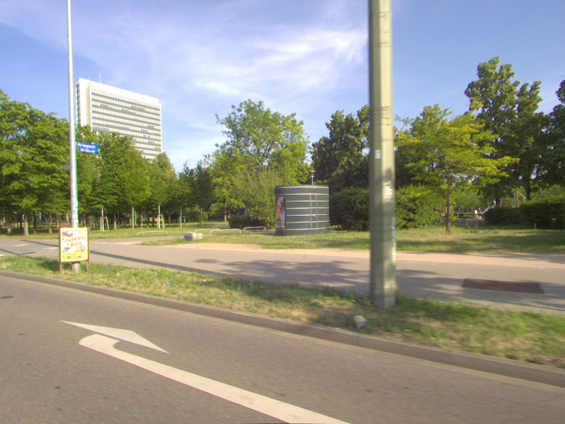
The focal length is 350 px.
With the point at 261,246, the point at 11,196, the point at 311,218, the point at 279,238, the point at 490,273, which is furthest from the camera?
the point at 11,196

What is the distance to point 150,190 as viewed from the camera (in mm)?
34059

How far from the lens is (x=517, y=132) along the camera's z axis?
28.8 meters

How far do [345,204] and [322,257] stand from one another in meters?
12.1

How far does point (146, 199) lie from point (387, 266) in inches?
1259

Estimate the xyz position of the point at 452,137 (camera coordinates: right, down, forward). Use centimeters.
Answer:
(904, -382, 1856)

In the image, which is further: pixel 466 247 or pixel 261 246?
pixel 261 246

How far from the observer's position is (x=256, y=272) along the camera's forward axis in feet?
28.0

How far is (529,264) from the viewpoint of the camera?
8651 mm

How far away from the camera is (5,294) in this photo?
686 cm

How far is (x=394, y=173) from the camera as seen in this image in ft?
17.9

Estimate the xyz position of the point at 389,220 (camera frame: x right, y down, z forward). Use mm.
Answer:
(1657, 131, 5360)

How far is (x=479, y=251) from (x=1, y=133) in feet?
112

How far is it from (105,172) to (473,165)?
2865cm

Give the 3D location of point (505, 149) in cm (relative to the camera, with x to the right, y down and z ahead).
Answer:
(1918, -513, 3002)

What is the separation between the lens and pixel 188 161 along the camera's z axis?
3849 cm

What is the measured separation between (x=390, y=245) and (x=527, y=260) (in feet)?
21.5

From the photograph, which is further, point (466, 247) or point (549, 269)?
point (466, 247)

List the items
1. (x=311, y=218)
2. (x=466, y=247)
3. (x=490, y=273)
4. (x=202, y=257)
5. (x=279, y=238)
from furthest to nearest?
(x=311, y=218), (x=279, y=238), (x=466, y=247), (x=202, y=257), (x=490, y=273)

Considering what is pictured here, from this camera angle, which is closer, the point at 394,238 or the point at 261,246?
the point at 394,238

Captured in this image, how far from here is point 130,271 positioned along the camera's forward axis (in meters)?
8.79

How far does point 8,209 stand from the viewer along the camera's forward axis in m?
27.6

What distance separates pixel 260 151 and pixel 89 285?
29.6 m
